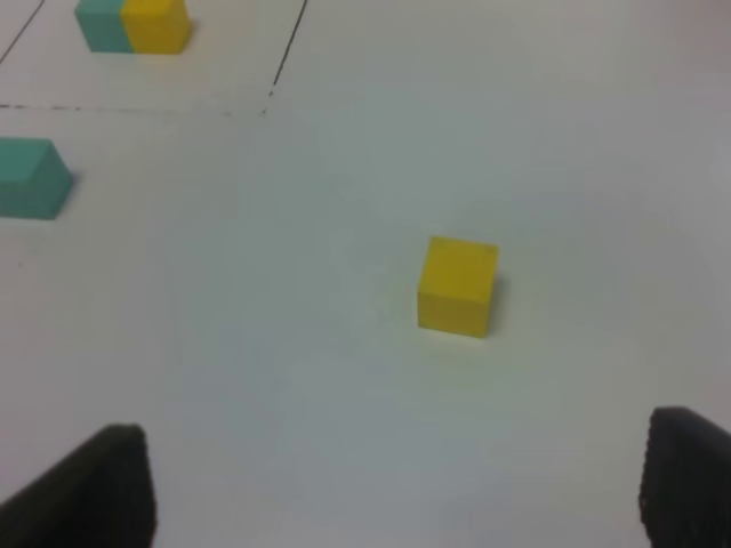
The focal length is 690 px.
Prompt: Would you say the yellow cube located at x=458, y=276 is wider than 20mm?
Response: Yes.

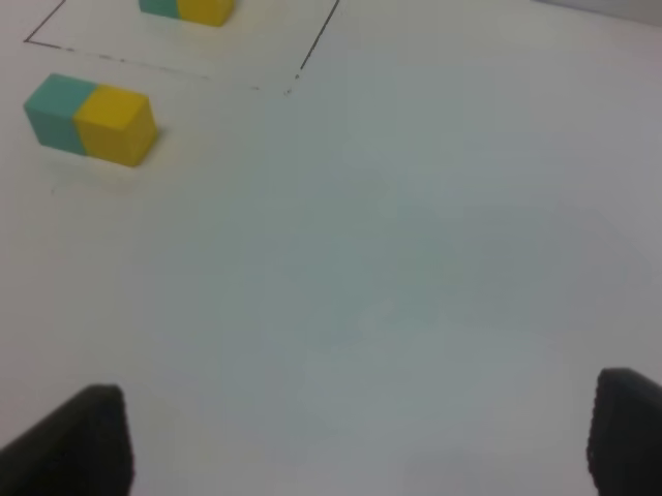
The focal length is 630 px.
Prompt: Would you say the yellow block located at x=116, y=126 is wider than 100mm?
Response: No.

